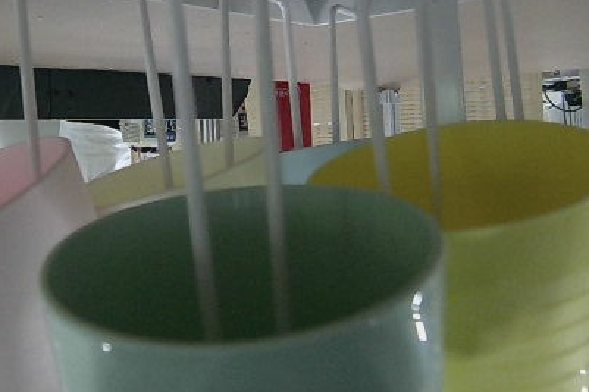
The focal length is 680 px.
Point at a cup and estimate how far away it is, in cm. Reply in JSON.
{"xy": [347, 379], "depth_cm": 10.0}
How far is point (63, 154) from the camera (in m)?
0.182
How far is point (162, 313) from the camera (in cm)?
16.0
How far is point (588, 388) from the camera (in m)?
0.153
